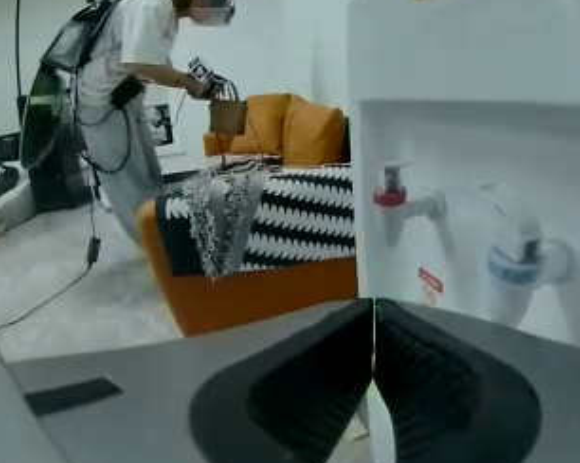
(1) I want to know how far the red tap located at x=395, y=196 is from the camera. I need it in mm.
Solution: about 190 millimetres
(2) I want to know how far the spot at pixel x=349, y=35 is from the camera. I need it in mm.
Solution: about 215 millimetres
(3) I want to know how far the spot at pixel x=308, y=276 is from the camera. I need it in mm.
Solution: about 732 millimetres
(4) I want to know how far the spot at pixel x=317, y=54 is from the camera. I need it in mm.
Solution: about 1254 millimetres
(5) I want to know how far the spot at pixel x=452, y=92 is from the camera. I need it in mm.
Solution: about 120 millimetres
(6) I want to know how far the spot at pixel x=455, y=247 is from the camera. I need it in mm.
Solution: about 200 millimetres
